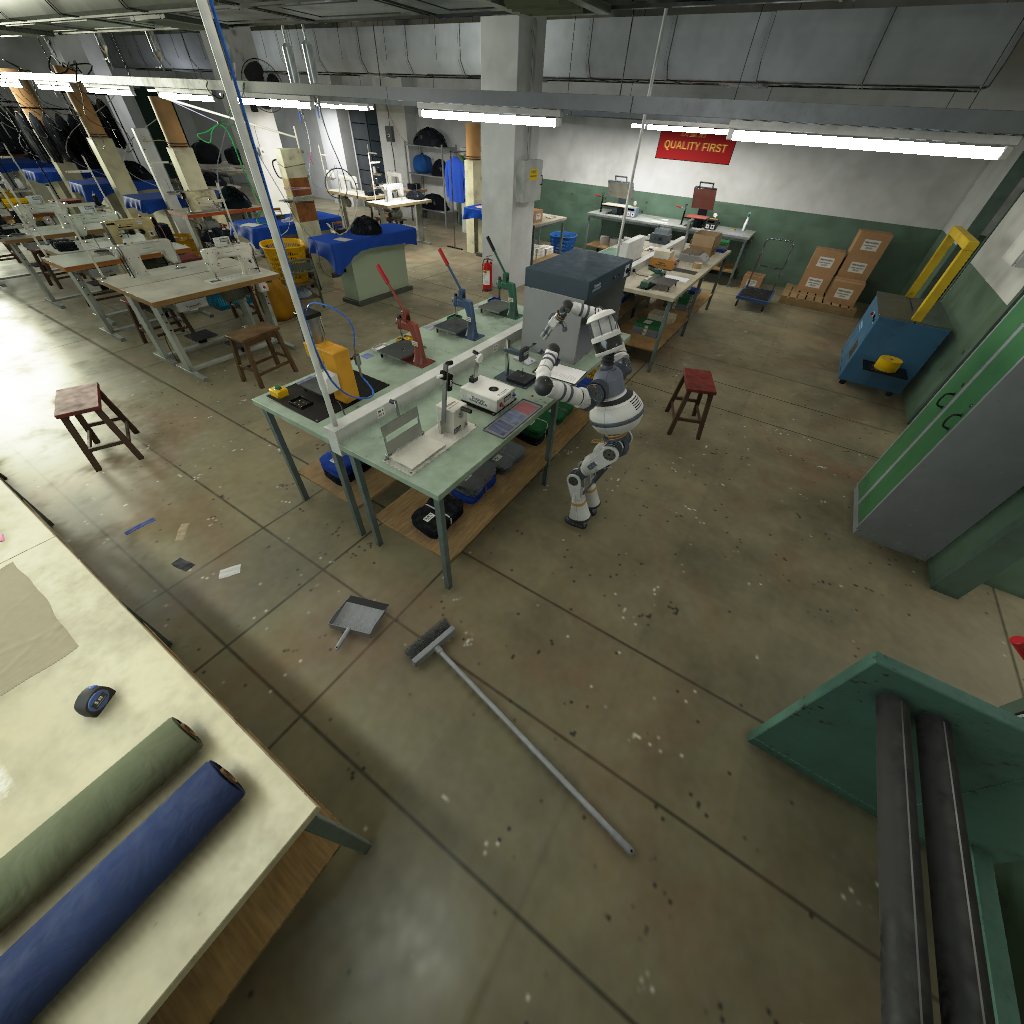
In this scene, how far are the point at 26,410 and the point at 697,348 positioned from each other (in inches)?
275.13

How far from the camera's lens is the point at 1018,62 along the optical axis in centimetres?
490.3

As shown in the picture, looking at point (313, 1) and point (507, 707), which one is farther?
point (313, 1)

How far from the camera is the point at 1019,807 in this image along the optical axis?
1262 millimetres

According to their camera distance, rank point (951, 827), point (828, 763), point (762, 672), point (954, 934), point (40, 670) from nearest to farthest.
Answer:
point (954, 934), point (951, 827), point (40, 670), point (828, 763), point (762, 672)

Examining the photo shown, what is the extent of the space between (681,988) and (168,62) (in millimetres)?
17776

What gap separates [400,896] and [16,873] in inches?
43.69

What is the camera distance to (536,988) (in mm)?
1298

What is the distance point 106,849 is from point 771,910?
2077mm

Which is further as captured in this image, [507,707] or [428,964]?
[507,707]

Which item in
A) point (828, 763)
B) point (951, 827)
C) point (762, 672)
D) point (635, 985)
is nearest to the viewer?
point (951, 827)

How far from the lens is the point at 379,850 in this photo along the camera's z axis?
4.990 feet

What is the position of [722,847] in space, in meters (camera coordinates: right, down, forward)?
(0.841, 1.340, 1.575)

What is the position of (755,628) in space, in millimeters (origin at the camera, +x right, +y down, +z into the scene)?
(1405, 672, 2275)

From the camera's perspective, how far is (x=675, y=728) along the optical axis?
1878 mm

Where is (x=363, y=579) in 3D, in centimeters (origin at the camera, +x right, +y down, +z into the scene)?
(-89.9, 40.9, 238.8)

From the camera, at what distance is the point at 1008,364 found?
6.658 feet

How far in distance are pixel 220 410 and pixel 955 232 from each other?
288.23 inches

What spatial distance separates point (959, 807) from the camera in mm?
1058

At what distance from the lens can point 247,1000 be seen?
1.254 m

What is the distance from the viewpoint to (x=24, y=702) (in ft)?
3.563

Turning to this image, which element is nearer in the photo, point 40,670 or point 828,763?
point 40,670

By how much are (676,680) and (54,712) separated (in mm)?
2331
